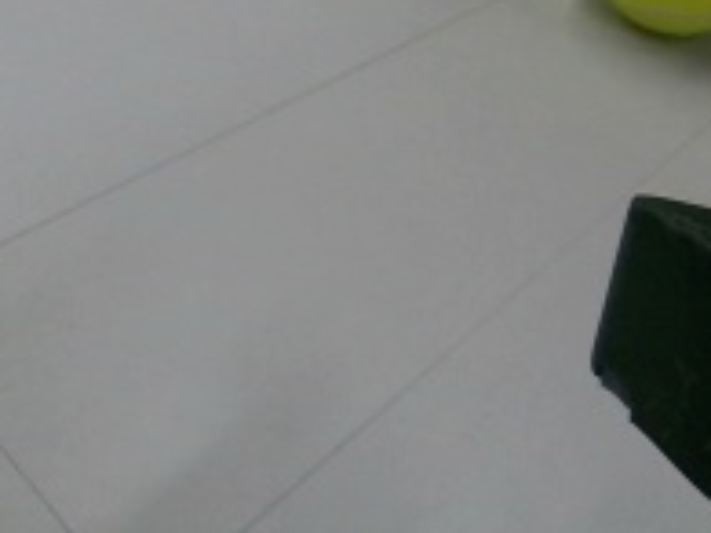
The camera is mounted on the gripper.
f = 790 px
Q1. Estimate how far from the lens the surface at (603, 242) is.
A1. I'd say 25.1 centimeters.

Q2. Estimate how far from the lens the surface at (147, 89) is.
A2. I'd say 24.0 centimeters.

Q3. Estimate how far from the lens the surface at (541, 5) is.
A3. I'd say 34.5 centimeters.

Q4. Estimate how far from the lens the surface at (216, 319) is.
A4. I'd say 18.9 centimeters.

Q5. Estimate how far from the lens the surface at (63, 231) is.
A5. I'd say 19.2 centimeters.

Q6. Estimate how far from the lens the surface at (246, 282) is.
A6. I'd say 19.9 centimeters.

